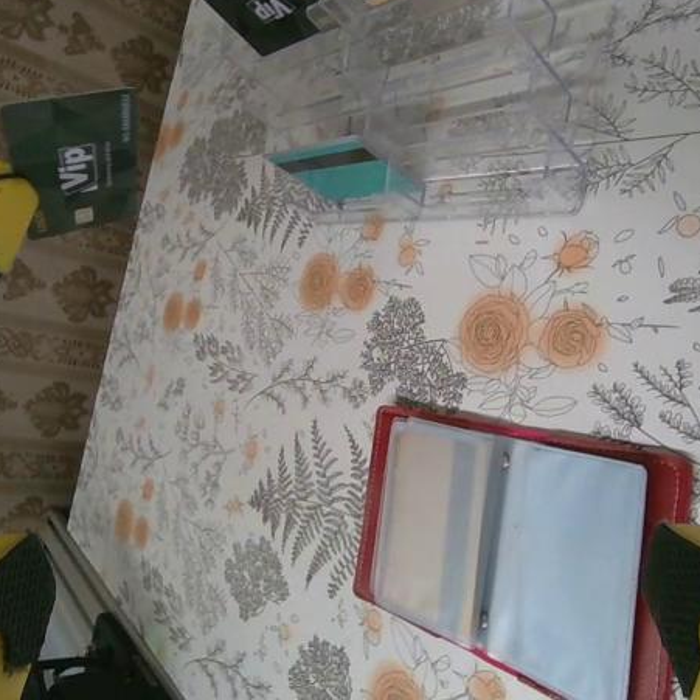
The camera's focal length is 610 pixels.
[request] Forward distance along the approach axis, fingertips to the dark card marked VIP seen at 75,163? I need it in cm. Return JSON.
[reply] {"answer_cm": 20.2}
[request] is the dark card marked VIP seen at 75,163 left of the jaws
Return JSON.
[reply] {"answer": true}
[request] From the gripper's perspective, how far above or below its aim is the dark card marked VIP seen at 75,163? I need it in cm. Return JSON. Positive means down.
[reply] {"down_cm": -2.5}
